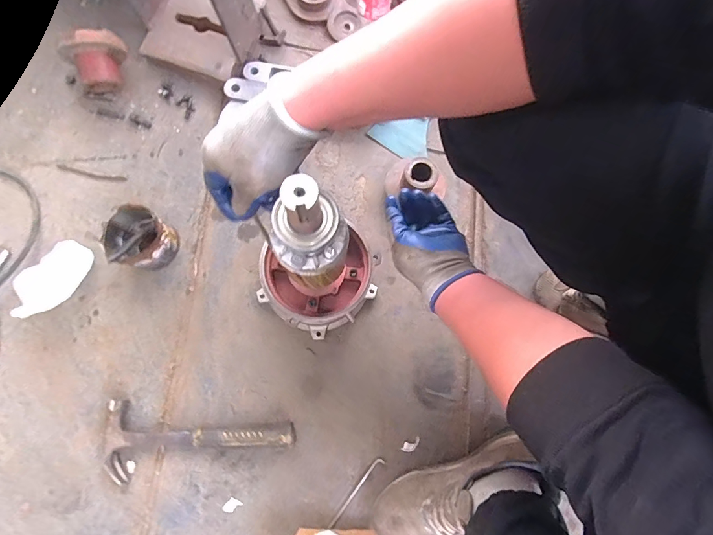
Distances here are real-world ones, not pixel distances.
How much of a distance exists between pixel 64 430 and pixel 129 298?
0.814ft

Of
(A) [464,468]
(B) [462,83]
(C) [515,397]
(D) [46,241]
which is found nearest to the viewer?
(B) [462,83]

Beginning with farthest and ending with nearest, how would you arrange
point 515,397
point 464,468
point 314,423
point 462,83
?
point 314,423, point 464,468, point 515,397, point 462,83

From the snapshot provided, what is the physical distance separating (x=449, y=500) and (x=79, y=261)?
0.756 m

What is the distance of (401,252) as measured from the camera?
47.3cm

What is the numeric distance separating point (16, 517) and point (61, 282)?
0.396 meters

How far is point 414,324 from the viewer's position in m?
0.689

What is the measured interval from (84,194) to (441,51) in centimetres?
77.1

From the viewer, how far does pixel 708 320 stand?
8.87 inches

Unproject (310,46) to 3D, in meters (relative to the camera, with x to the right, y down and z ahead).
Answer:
(-0.098, -0.471, 0.786)

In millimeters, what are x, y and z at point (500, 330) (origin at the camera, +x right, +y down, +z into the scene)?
(141, 62, 357)

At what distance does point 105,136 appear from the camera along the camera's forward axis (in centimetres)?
75.6

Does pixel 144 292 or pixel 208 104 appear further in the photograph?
pixel 208 104

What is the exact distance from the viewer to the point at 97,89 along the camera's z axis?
753 millimetres

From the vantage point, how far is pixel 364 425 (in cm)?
64.4

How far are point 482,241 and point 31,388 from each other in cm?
87.2

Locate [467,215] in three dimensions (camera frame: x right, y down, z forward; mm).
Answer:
(220, -102, 724)

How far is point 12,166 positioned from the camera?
737 mm

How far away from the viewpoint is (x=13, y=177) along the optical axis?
734 millimetres

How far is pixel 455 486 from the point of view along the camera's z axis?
0.542 meters

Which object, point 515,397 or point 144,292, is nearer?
point 515,397

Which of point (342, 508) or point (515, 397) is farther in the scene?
point (342, 508)

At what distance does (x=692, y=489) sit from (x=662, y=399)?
78 millimetres
